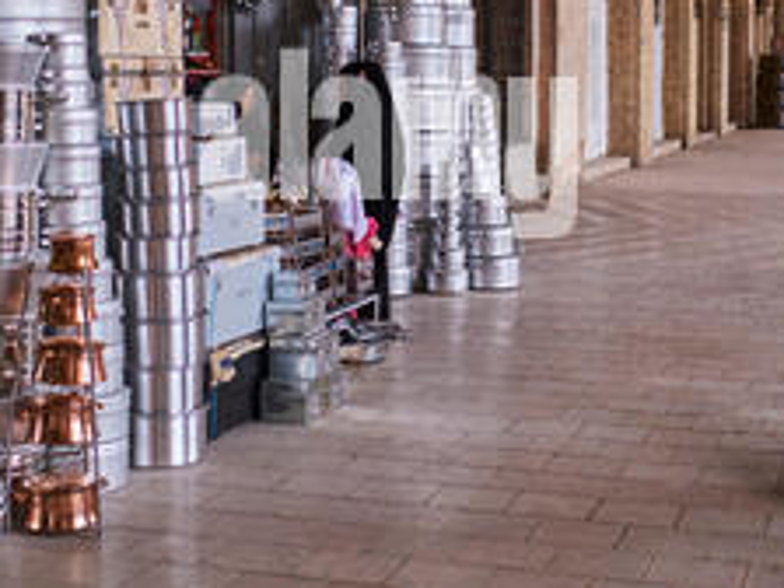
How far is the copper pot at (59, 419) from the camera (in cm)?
485.5
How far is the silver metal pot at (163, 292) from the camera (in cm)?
549.6
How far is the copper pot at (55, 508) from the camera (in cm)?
475.0
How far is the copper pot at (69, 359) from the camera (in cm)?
487.5
